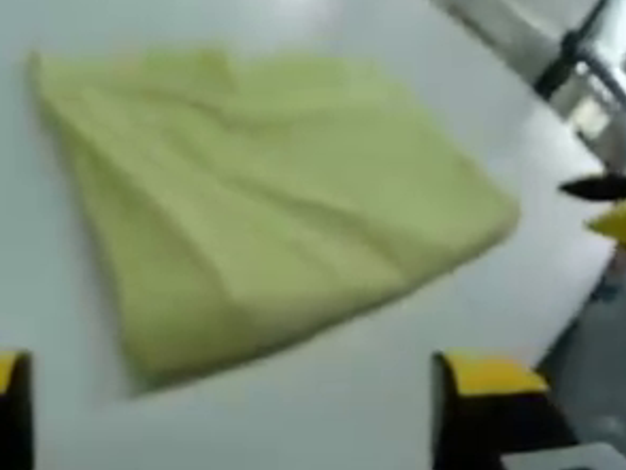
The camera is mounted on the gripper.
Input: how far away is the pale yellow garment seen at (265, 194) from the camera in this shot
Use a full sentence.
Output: Measured from the camera, the pale yellow garment seen at (265, 194) is 25.8 centimetres away.
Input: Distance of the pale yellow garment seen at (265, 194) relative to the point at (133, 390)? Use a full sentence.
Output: Taking depth into account, the point at (133, 390) and the pale yellow garment seen at (265, 194) are 13.7 centimetres apart.
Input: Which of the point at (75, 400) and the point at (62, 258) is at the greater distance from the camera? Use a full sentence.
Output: When the point at (75, 400) and the point at (62, 258) are compared by camera distance, the farther is the point at (62, 258).
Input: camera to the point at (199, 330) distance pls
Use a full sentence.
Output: The camera sees the point at (199, 330) at a depth of 18.7 centimetres.
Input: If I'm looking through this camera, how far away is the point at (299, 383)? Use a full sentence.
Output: From the lens, the point at (299, 383) is about 19.9 centimetres away.
